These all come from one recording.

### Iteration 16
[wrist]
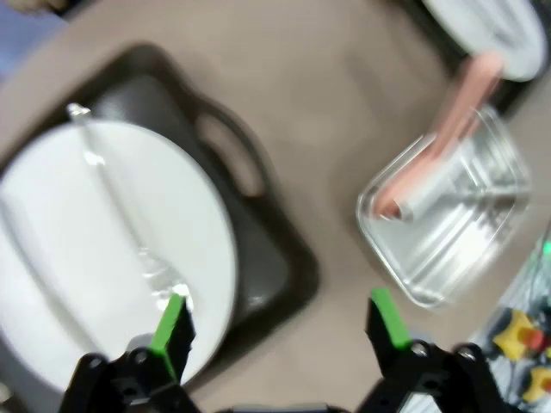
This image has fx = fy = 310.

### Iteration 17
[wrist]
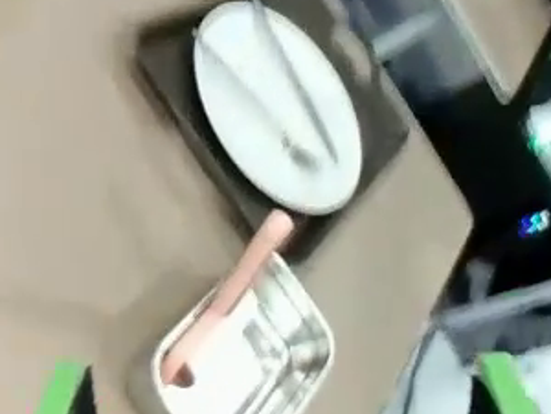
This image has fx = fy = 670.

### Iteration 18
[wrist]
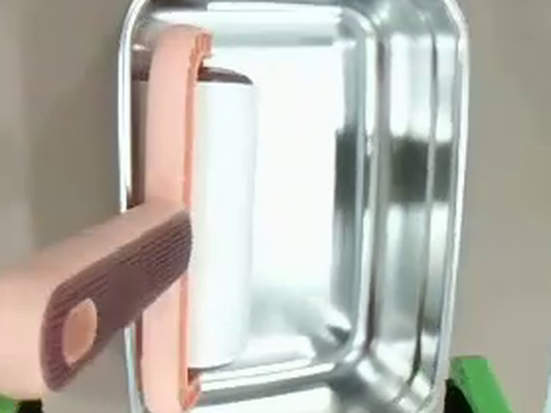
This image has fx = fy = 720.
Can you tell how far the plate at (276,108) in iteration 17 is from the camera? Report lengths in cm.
74.2

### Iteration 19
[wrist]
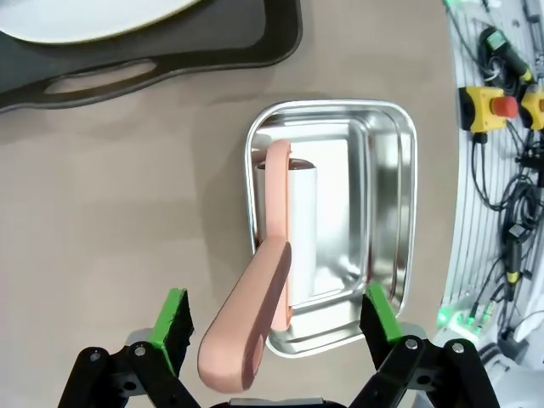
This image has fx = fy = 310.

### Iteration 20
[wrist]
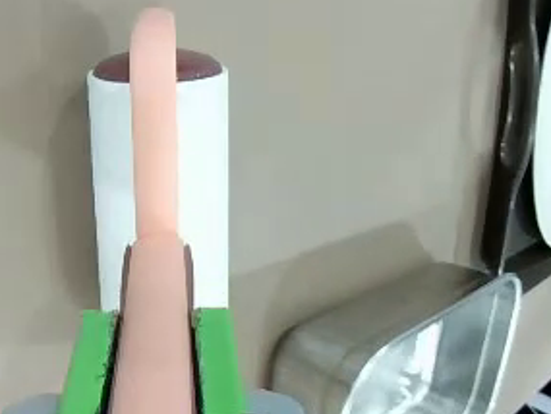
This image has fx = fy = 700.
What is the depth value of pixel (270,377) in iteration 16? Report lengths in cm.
27.7

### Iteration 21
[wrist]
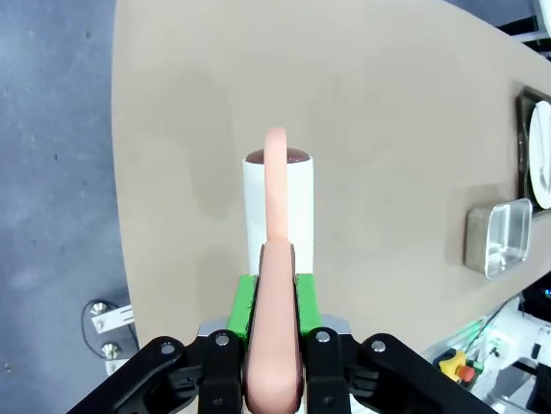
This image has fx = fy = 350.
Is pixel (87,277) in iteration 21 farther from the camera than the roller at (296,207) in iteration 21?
yes
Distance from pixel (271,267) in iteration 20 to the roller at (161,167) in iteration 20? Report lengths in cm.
16.5
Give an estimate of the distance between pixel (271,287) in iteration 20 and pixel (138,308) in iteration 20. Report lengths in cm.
19.6
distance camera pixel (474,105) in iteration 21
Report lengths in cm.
52.8
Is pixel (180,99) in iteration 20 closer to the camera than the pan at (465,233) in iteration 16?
yes
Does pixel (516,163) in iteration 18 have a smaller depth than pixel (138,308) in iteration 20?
no
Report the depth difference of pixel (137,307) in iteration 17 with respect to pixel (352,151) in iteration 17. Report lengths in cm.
-27.5
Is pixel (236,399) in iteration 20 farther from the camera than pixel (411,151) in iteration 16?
no
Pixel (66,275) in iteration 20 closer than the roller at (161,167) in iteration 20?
no
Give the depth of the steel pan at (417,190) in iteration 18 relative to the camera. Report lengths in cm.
28.4
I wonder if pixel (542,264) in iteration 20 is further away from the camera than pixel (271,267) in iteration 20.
yes
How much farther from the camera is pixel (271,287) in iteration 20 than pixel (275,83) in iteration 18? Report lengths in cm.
5.0
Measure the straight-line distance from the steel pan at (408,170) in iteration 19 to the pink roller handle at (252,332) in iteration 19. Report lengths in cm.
16.8
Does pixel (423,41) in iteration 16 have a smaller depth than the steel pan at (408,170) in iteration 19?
no
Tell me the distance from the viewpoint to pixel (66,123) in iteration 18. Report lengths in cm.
26.2
